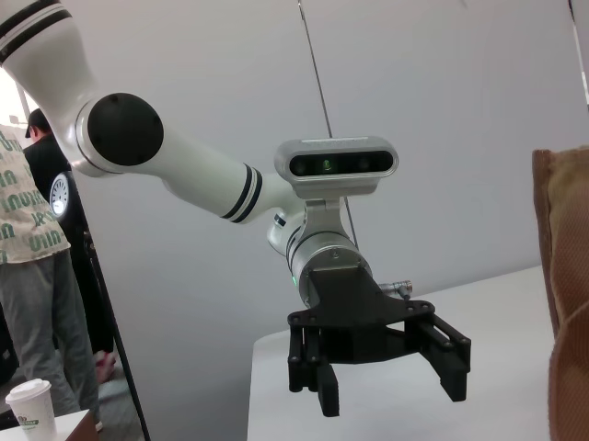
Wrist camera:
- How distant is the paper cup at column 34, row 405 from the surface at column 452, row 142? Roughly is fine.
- 98 cm
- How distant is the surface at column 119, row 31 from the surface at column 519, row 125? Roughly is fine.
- 64 cm
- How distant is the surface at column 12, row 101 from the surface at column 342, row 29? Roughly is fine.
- 303 cm
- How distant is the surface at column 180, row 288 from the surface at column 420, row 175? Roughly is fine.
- 42 cm
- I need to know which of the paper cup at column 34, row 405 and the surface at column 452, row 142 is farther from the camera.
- The paper cup at column 34, row 405
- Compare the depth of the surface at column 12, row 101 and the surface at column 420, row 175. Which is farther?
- The surface at column 12, row 101
